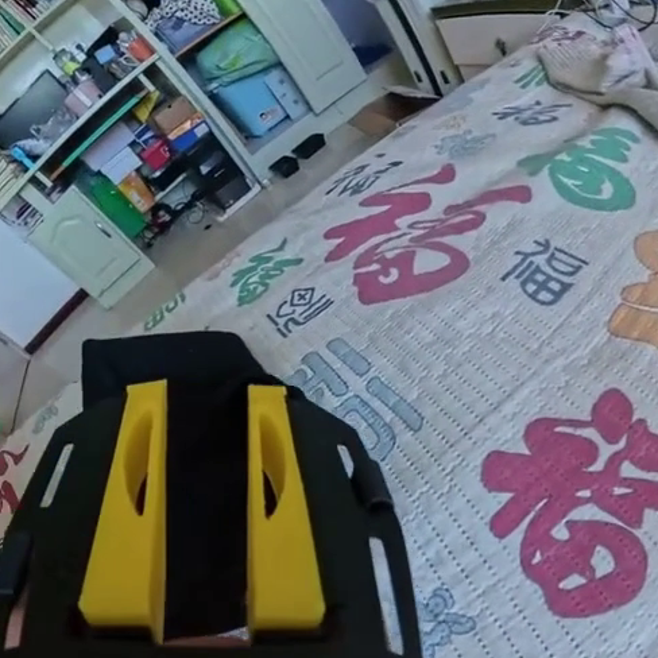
Estimate the camera's range to point (457, 254). Answer in a sentence. Answer: Its depth is about 396 millimeters.
Kindly provide the distance between point (166, 248) and point (490, 457). Tell me briefly. Answer: Somewhere around 2450 millimeters.
Is point (490, 457) nearer the camera than point (488, 270), or is it the reverse? Tell me briefly. Answer: Going with point (490, 457).
How do point (425, 169) and point (97, 331) compare, which is closer to the camera? Tell me briefly. Answer: Closer: point (425, 169)
How distant is point (488, 270) from point (97, 331)? Tell me briefly. Answer: approx 2310 millimeters
need distance point (425, 169) to point (457, 254)
Tell me briefly. Answer: Estimated: 211 millimeters.
Tell me how far into the scene point (286, 155) sits, measured from the camera. Tell me briefly. Answer: 2202 millimeters from the camera.
